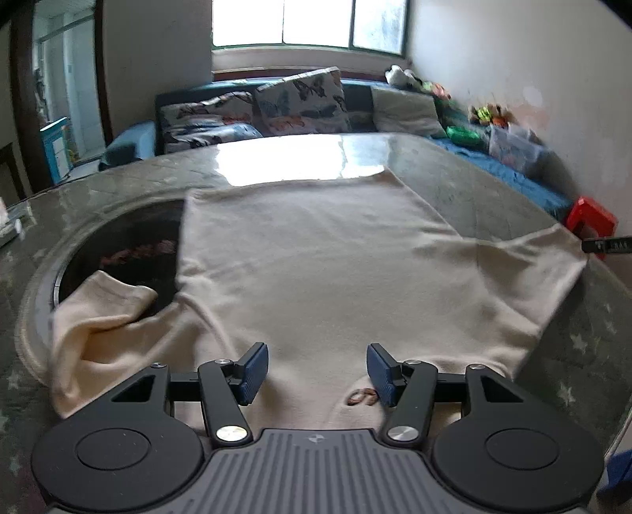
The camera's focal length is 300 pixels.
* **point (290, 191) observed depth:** 34 centimeters
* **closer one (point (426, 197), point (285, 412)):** point (285, 412)
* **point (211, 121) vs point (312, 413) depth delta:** 135 centimeters
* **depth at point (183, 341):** 17 centimeters
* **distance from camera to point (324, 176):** 39 centimeters
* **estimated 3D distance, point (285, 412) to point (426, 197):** 33 centimeters
